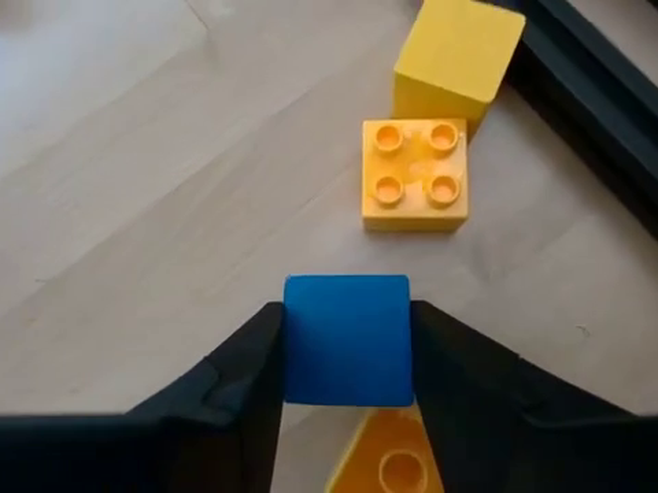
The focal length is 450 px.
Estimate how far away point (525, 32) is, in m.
0.141
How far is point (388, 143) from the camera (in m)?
0.140
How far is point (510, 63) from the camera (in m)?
0.151
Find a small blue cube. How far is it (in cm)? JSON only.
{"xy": [347, 336], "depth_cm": 10.0}
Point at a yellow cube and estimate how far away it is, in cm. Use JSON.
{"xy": [457, 48], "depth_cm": 13.2}
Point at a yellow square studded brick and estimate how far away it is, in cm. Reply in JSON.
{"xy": [416, 171], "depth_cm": 13.7}
